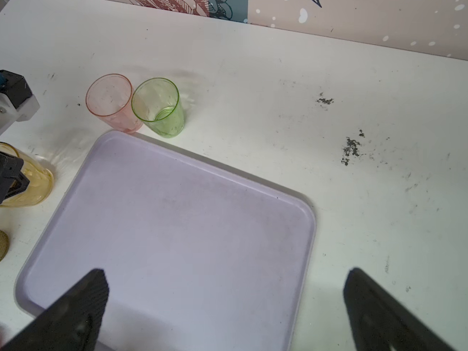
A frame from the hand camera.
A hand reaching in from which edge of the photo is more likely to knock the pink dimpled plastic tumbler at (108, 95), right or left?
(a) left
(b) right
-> a
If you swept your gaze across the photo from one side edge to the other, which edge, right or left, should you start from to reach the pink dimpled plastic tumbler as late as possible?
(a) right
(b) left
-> a
